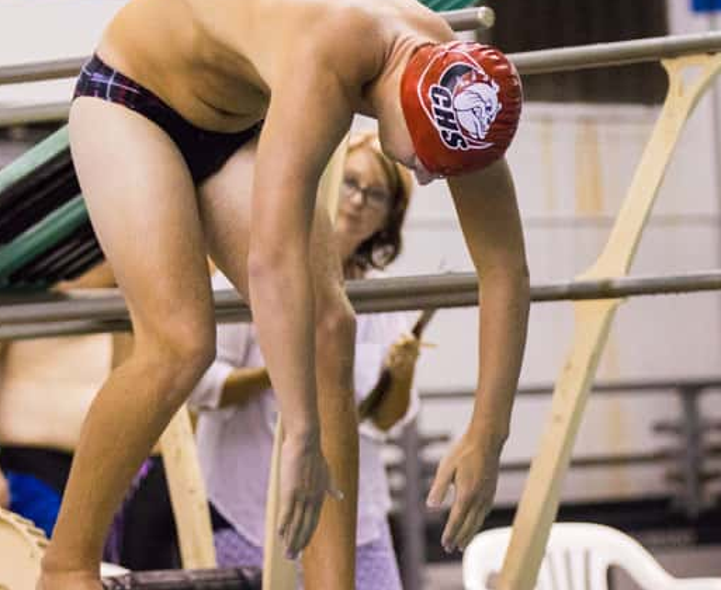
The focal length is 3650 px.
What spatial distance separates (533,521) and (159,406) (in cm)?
132

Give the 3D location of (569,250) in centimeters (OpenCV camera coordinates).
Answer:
(101, -21, 1758)

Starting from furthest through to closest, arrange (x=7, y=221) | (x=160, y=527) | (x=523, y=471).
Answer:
(x=523, y=471) → (x=160, y=527) → (x=7, y=221)

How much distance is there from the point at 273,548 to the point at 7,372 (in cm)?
261

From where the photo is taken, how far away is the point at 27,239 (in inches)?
259

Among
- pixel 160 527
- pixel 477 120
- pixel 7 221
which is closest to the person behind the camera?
pixel 477 120

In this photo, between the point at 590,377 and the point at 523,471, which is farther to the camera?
the point at 523,471

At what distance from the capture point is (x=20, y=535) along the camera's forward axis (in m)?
6.10

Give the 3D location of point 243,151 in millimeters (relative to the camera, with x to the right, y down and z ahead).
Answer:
(-171, -211, 5356)

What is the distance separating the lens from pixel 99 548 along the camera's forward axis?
5361 mm

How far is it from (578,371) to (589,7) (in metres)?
11.5

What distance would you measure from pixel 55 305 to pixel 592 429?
38.6 ft

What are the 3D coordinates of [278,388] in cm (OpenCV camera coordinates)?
(-10, 11, 445)

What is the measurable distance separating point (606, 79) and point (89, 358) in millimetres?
9662

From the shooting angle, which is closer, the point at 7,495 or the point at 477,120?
the point at 477,120

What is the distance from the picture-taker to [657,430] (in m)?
17.7

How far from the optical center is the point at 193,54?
4.98 metres

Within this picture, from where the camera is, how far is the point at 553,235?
17.5 m

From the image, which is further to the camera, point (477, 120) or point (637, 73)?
point (637, 73)

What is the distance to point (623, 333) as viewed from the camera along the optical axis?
17922mm

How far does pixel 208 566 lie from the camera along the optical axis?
701cm

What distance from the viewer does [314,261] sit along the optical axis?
5188 millimetres

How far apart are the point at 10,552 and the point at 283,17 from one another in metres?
1.88
